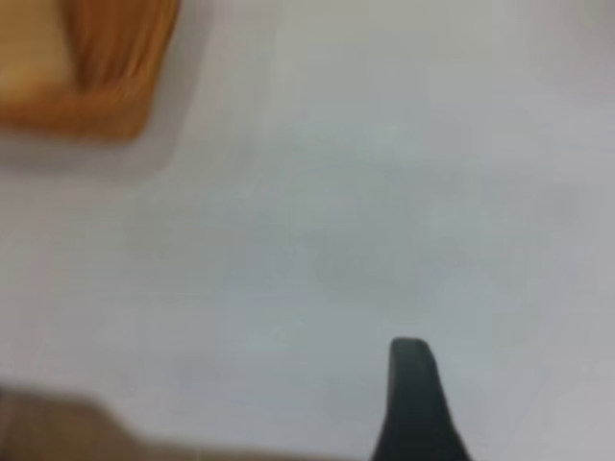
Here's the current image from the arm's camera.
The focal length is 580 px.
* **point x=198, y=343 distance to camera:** 17.0 inches
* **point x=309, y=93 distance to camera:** 21.2 inches
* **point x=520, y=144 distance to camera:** 20.5 inches
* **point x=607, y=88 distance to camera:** 21.8 inches
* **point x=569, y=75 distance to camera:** 22.0 inches
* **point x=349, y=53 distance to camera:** 22.1 inches
